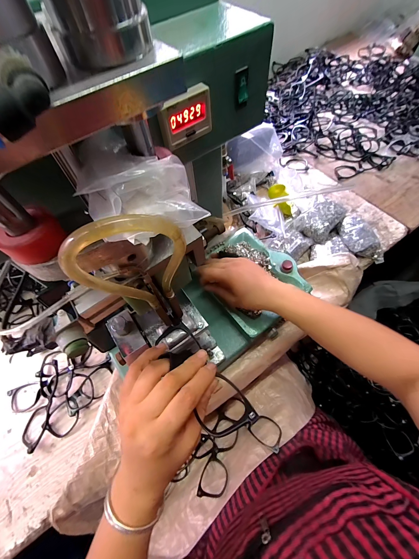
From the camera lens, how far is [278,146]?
60.9 cm

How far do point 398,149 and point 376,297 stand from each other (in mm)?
435

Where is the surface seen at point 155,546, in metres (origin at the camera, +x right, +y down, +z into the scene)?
(-0.094, 0.467, 0.418)

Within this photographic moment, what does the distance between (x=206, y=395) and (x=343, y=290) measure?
0.388 m

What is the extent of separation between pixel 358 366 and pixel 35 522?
0.529 meters

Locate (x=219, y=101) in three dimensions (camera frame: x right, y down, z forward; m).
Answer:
(0.009, -0.164, 0.219)

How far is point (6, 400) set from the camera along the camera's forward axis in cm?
44.0

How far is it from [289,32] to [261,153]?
2.859 feet

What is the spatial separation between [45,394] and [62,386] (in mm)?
27

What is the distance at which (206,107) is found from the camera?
0.204 m

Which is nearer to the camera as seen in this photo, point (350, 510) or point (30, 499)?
point (350, 510)

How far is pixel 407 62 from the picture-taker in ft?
2.918

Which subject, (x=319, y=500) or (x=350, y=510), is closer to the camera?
(x=350, y=510)

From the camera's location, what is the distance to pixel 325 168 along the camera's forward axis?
27.10 inches

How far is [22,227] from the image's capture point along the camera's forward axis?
0.136m

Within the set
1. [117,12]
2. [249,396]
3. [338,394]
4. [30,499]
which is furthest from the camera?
[338,394]

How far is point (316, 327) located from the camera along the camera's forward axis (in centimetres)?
34.6

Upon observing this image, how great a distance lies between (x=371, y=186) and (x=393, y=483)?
662mm

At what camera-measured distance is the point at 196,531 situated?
1.293 ft

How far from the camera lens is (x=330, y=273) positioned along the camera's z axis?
492 mm

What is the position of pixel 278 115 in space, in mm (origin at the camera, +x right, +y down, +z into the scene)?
(218, -521, 760)

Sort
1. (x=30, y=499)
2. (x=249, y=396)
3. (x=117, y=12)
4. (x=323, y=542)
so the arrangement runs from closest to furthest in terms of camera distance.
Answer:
(x=117, y=12), (x=323, y=542), (x=30, y=499), (x=249, y=396)

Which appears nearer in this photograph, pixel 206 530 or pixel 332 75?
pixel 206 530
